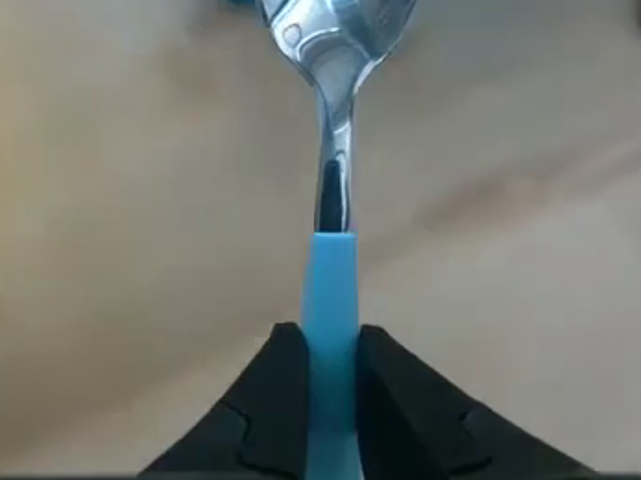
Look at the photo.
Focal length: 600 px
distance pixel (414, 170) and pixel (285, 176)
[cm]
Straight-line distance, pixel (414, 170) to pixel (285, 176): 5 cm.
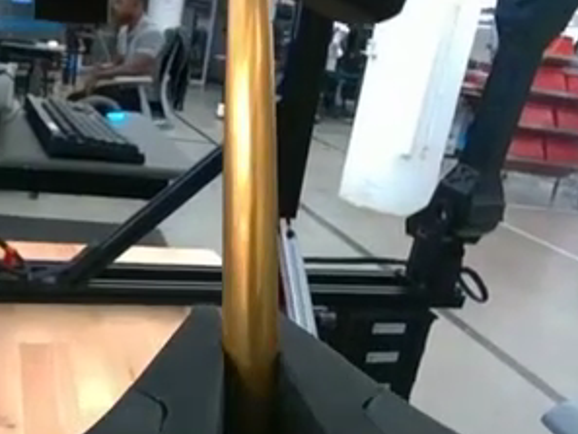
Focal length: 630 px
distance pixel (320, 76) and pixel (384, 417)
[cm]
Straight-line distance, pixel (320, 76) to pixel (384, 417): 64 cm.
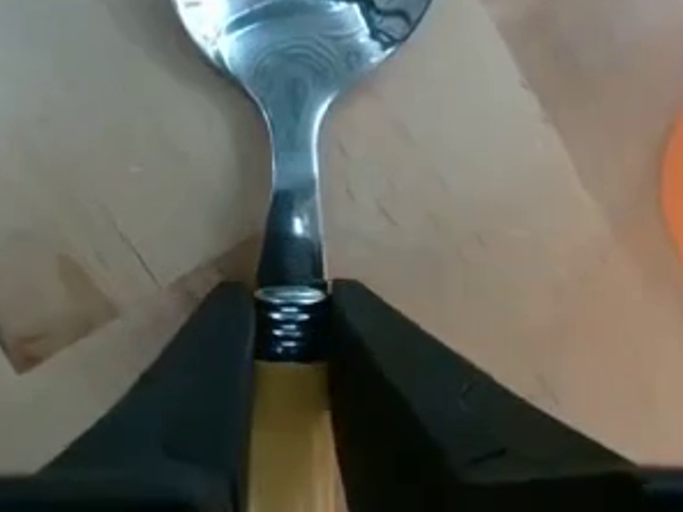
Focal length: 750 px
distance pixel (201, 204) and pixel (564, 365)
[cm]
Straight-line distance, pixel (201, 204) to pixel (564, 365): 5 cm.
